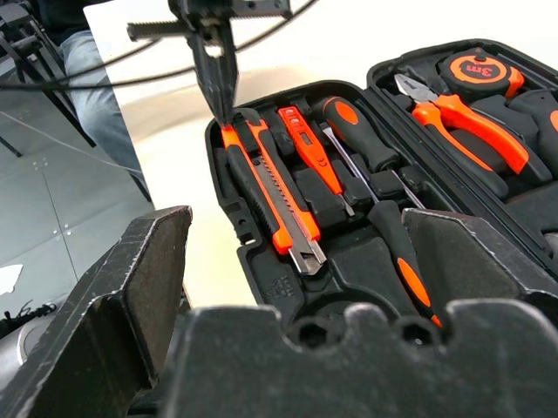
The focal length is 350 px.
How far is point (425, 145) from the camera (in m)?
0.249
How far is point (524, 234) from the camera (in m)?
0.198
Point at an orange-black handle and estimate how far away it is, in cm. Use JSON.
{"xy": [384, 215], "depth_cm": 21.9}
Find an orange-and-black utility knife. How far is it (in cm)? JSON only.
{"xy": [260, 173], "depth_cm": 24.5}
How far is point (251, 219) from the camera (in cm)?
22.4
